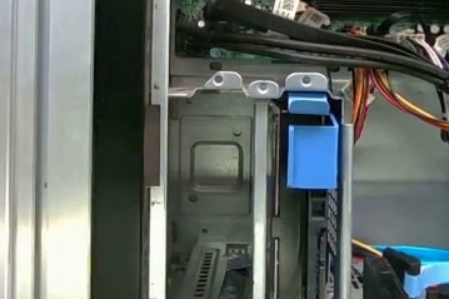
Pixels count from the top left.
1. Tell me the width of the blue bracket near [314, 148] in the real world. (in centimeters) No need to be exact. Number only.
2
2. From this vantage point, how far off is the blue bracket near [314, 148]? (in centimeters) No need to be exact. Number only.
20
